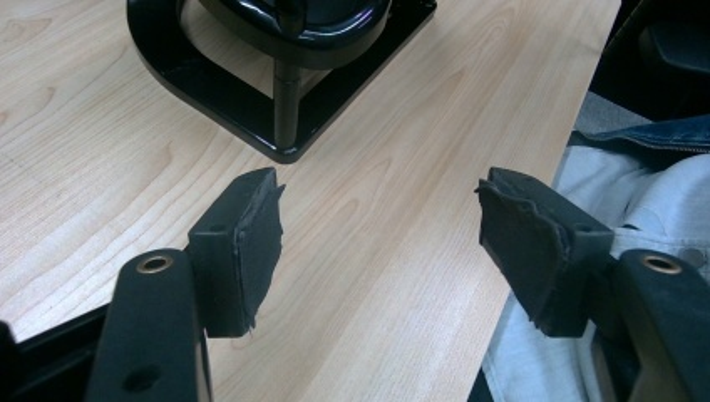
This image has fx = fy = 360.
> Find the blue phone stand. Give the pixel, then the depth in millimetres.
no blue phone stand visible
> Is there a stand in this image? Reply YES or NO.
YES
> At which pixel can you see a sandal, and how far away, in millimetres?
no sandal in this image
